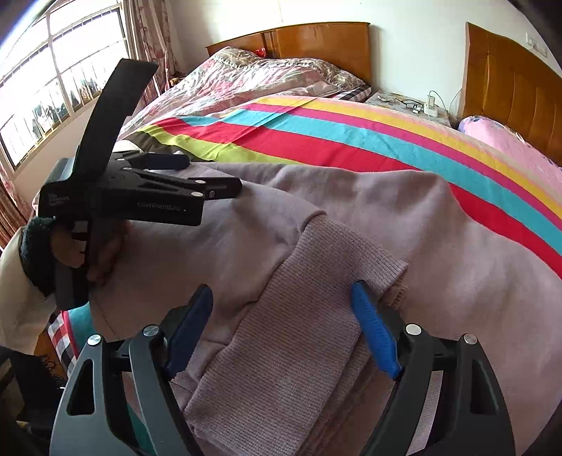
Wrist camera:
depth of the spot at column 249, row 353
Answer in cm.
Answer:
9.6 cm
When you look at this photo, can you tell me which of the two, the spot at column 234, row 103 or the ribbed cuff at pixel column 309, row 302, is positioned farther away from the camera that took it?
Answer:
the spot at column 234, row 103
Is the spot at column 158, row 74 or the spot at column 283, row 410 the nearer one?
Answer:
the spot at column 283, row 410
As seen in the photo, which lies farther from the camera: the spot at column 319, row 69 or the spot at column 142, row 134?
Answer:
the spot at column 319, row 69
What distance separates the spot at column 263, row 349 from the camera? Answer in cm.
Answer:
9.7 cm
How far from the spot at column 234, row 103 is the ribbed cuff at pixel column 309, row 302? Answer in cm.
Answer:
98.0 cm
